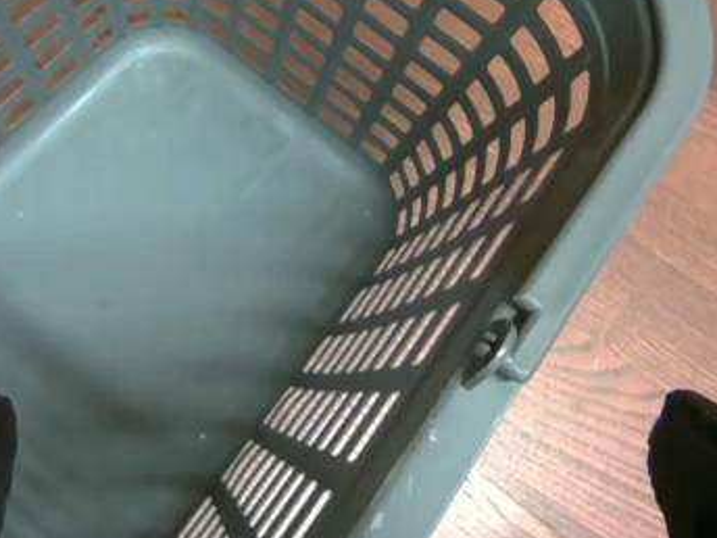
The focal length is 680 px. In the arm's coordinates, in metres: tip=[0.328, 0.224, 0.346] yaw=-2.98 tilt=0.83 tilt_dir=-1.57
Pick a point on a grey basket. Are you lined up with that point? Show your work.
Grey basket: at (636, 34)
Where the gripper would land if lowered straight down: (223, 431)
Error right in the image ≈ 0.117 m
Error up in the image ≈ 0.123 m
Image right, in the arm's axes = (cos(yaw), sin(yaw)) = (cos(-2.98), sin(-2.98)) = (-0.987, -0.161)
Image up, in the arm's axes = (-sin(yaw), cos(yaw)) = (0.161, -0.987)
Move = error right × image right + error up × image up = 0.117 × (-0.987, -0.161) + 0.123 × (0.161, -0.987) = (-0.096, -0.140) m
New position = tip + move = (0.328, 0.224) + (-0.096, -0.140) = (0.232, 0.084) m
Distance to move = √((-0.096)² + (-0.140)²) = 0.170 m
Lined up (within 0.02 m)? 0.170 ≥ 0.02, so no
